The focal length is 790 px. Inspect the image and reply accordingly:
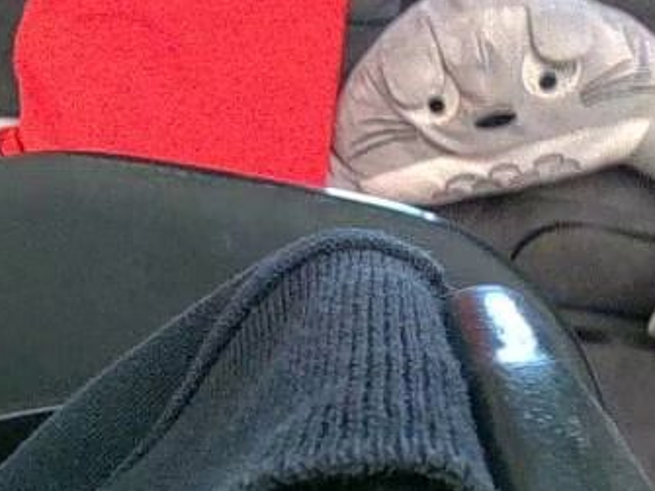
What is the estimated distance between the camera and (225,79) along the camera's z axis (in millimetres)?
887

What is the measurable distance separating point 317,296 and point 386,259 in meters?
0.01

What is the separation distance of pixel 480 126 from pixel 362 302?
0.81 meters

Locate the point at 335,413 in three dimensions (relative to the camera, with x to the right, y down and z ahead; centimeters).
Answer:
(0.1, 1.3, 6.2)

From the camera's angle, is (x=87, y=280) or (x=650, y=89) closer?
(x=87, y=280)

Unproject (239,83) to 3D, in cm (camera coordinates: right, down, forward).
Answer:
(-9.8, -18.1, 88.9)

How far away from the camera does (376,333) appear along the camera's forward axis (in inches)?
2.88

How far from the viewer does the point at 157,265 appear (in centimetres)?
43.3

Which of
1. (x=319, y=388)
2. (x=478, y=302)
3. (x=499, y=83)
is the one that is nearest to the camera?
(x=319, y=388)

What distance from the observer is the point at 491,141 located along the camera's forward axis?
2.854ft

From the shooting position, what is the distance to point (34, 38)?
2.889ft

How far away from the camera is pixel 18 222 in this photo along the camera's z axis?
439 millimetres

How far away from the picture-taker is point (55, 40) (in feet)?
2.88

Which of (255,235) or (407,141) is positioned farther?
(407,141)

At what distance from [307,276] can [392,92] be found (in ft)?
2.66

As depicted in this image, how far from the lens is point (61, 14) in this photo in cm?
88.4
